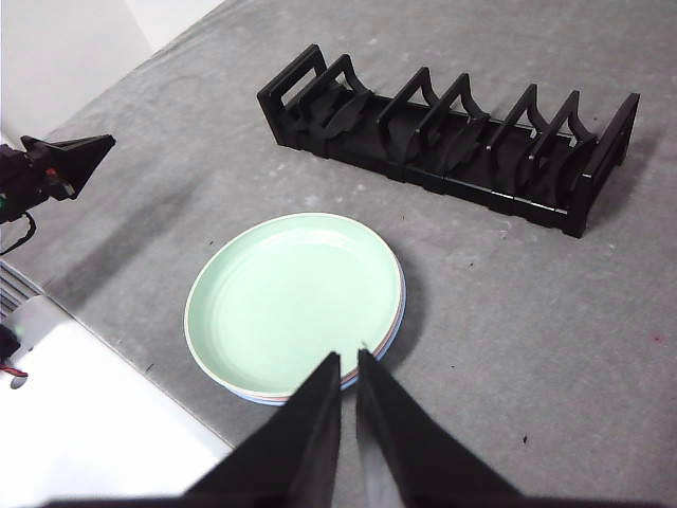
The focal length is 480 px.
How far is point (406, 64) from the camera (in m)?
0.696
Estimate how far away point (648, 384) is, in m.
0.353
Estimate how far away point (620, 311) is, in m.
0.393
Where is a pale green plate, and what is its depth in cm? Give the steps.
Location: (307, 286)
Edges: (187, 339), (398, 267)
Size in the image = √((398 - 187)² + (339 - 267)²) = 223 px
True size ≈ 20.1 cm
Depth = focal length × true size / size in the image = 480 × 20.1 / 223 = 43.3 cm
